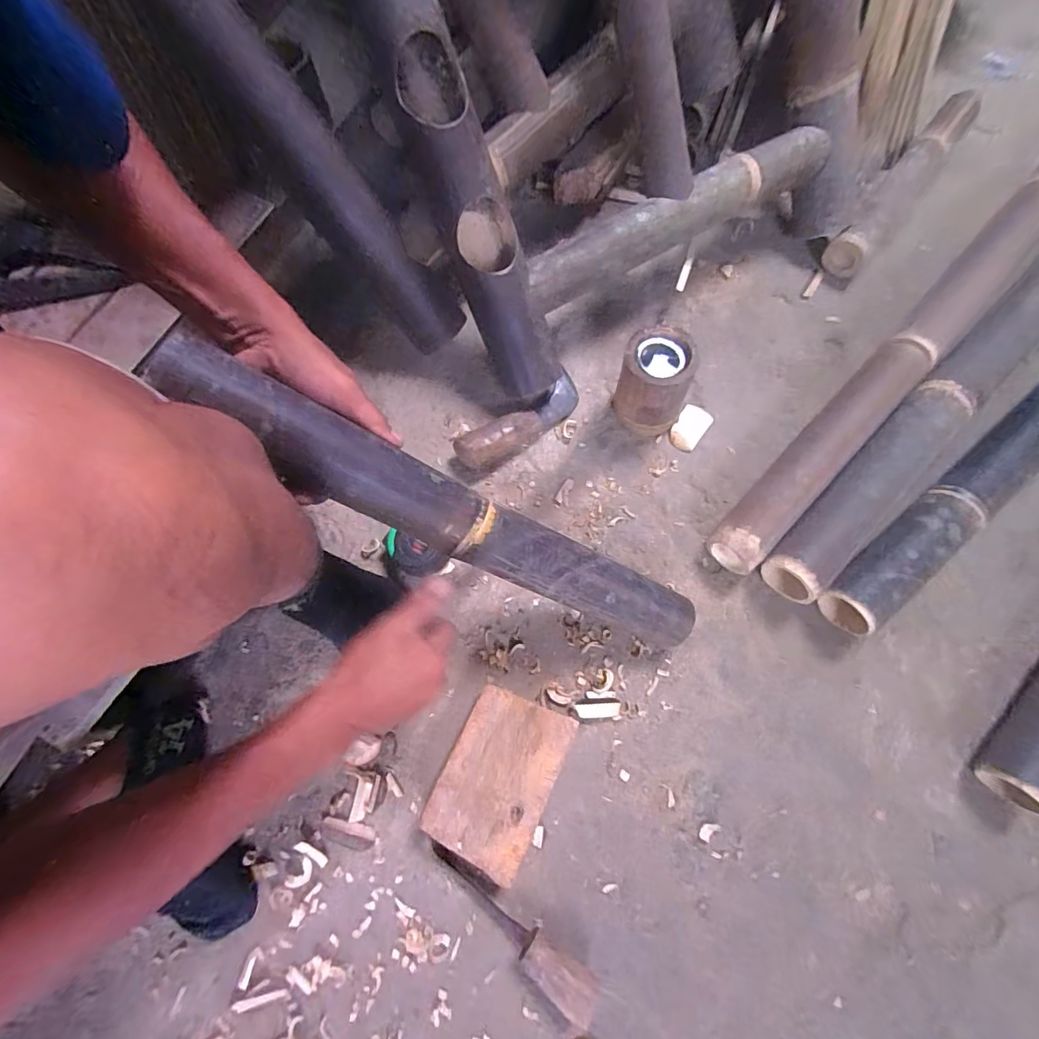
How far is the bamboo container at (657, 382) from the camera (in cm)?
60.9
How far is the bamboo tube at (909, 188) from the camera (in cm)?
73.6
